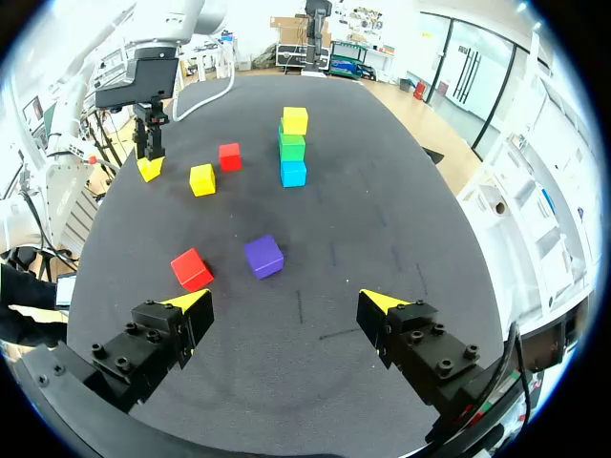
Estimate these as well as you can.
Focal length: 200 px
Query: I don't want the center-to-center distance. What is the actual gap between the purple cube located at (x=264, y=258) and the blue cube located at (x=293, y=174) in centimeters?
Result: 9.6 cm
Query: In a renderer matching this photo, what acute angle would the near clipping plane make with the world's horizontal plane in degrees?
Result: 33°
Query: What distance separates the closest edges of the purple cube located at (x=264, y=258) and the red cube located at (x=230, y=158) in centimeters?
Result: 14.0 cm
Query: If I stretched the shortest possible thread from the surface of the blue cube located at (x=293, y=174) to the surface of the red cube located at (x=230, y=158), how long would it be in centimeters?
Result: 6.4 cm
